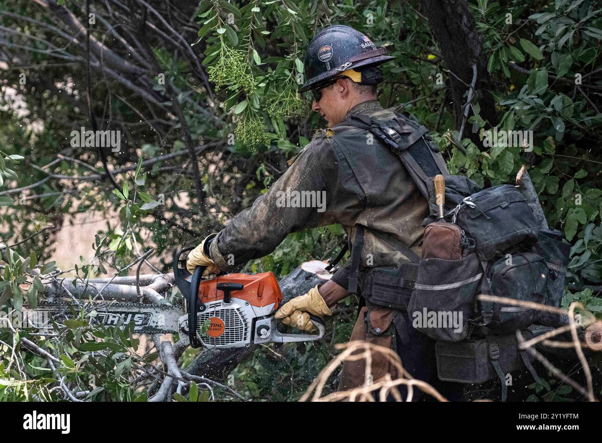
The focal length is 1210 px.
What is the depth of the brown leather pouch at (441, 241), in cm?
472.3
